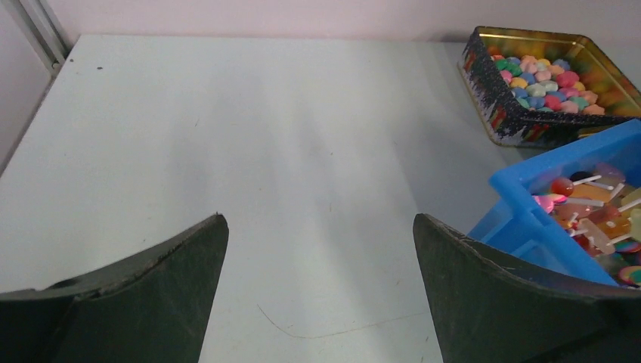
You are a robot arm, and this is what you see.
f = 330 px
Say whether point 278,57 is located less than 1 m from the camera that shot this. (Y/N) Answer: Y.
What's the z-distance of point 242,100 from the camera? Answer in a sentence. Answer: Point 242,100 sits about 0.381 m away.
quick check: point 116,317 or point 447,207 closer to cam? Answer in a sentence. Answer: The nearer one is point 116,317.
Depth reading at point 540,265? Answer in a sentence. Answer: The camera is 0.194 m from point 540,265.
